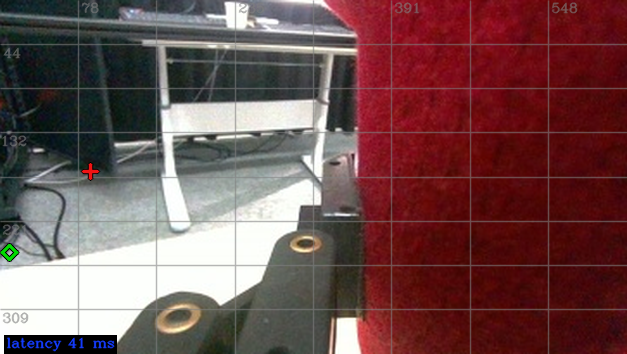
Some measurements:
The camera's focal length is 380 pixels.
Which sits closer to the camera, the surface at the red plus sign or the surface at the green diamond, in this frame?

the surface at the green diamond

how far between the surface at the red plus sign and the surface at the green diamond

around 1.9 feet

